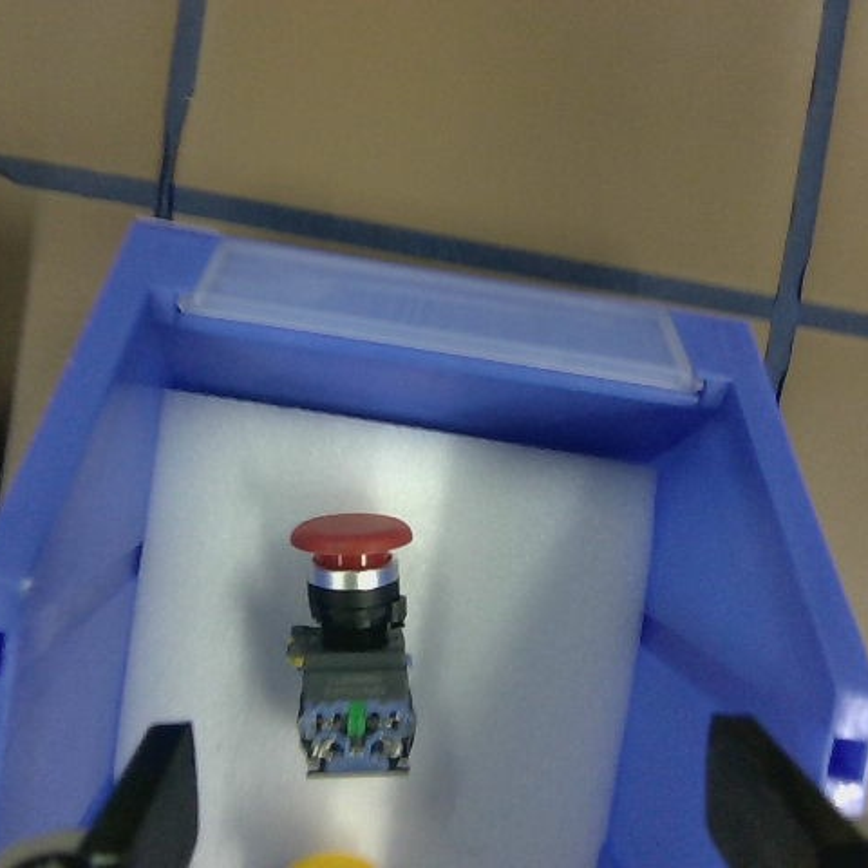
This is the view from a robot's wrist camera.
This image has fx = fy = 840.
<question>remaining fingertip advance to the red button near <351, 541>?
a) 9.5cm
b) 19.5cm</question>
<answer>a</answer>
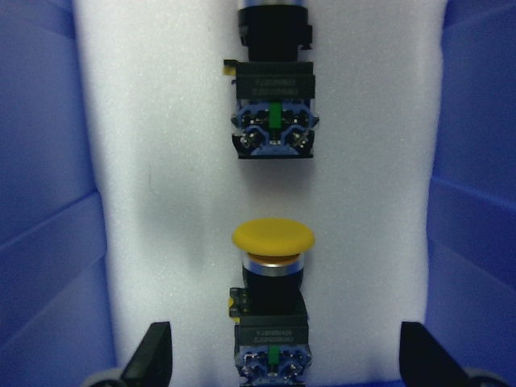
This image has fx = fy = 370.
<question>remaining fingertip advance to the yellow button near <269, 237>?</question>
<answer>1.9cm</answer>
